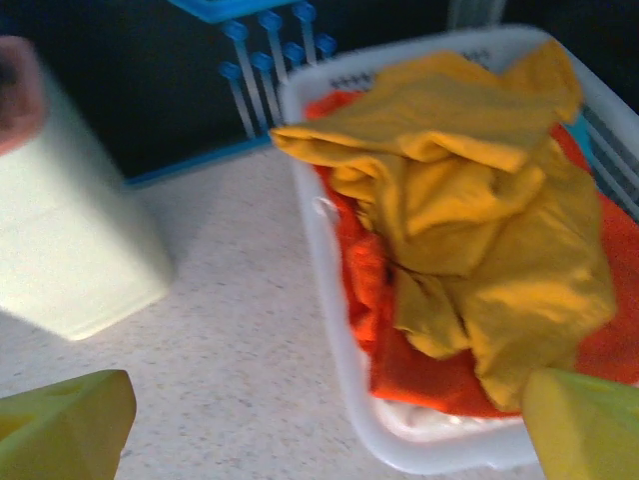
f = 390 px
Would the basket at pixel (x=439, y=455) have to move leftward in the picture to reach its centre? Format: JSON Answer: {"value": "yes"}
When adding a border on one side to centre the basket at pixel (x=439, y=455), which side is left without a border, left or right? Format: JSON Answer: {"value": "left"}
